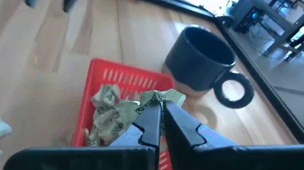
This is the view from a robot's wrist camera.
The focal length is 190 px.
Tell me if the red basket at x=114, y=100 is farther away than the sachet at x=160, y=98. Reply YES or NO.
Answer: YES
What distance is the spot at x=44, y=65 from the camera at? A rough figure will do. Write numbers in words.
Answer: ten inches
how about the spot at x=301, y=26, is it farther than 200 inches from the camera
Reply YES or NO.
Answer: NO
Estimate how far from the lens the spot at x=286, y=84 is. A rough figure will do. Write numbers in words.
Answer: one hundred two inches
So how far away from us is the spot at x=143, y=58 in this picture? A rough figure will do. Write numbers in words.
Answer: fourteen inches
